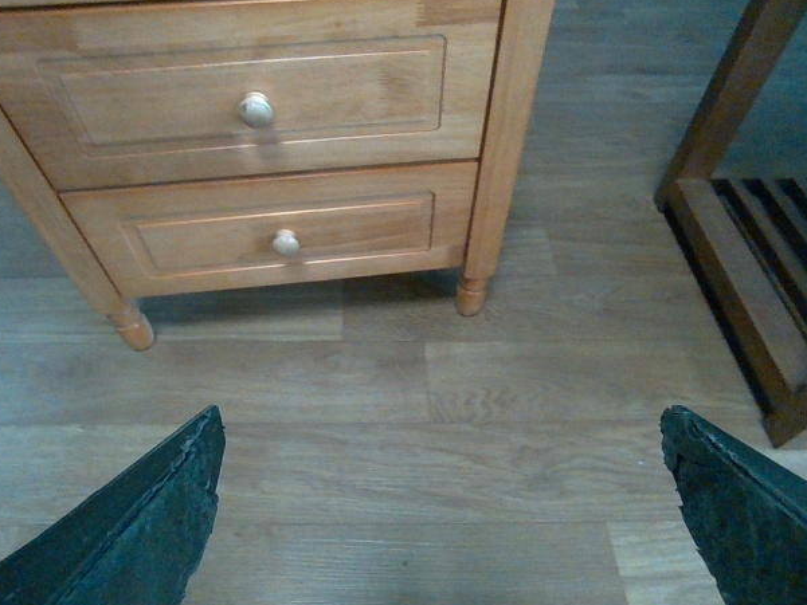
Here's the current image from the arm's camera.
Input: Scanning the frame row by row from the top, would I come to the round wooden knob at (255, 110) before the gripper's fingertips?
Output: Yes.
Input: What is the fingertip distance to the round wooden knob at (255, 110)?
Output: 350 millimetres.
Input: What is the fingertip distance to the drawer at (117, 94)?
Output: 395 millimetres.
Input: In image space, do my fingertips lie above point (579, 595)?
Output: Yes.
